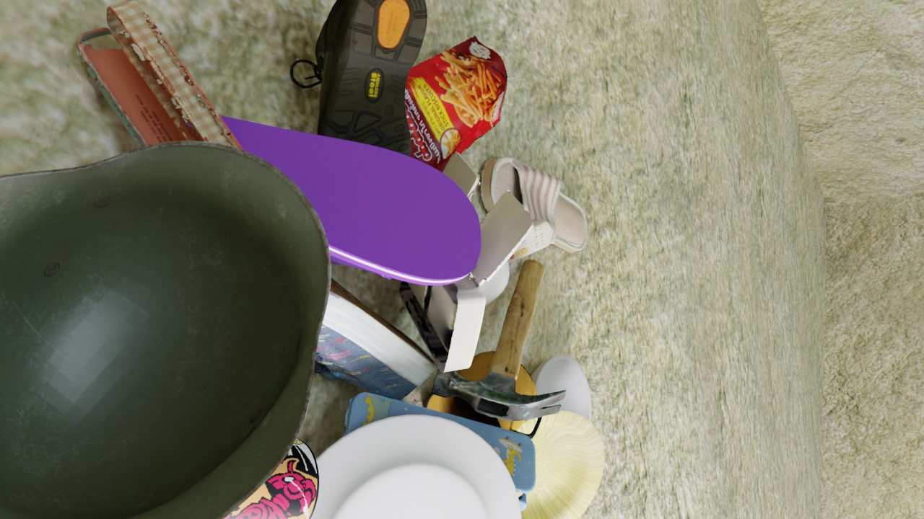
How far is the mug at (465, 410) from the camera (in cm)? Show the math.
Edge pixels: (428, 397), (524, 423)
Actual size parallel to the image plane: about 11.2 cm
Apparent size = sqrt((524 - 428)^2 + (423 - 397)^2) = 99 px
Focal length: about 660 px
Depth = focal length * actual size / apparent size = 660 * 11.2 / 99 = 74.7 cm
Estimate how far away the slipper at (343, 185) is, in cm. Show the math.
Edge pixels: (237, 141), (476, 211)
Actual size parallel to the image plane: about 22.3 cm
Apparent size = sqrt((476 - 237)^2 + (211 - 141)^2) = 249 px
Depth = focal length * actual size / apparent size = 660 * 22.3 / 249 = 59.1 cm
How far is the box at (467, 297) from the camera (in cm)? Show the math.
Edge pixels: (513, 195), (438, 367)
Actual size parallel to the image plane: about 18.7 cm
Apparent size = sqrt((513 - 438)^2 + (367 - 195)^2) = 188 px
Depth = focal length * actual size / apparent size = 660 * 18.7 / 188 = 65.6 cm
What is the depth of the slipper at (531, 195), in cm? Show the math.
Edge pixels: (481, 173), (587, 228)
Actual size parallel to the image plane: about 17.4 cm
Apparent size = sqrt((587 - 481)^2 + (228 - 173)^2) = 119 px
Depth = focal length * actual size / apparent size = 660 * 17.4 / 119 = 96.5 cm
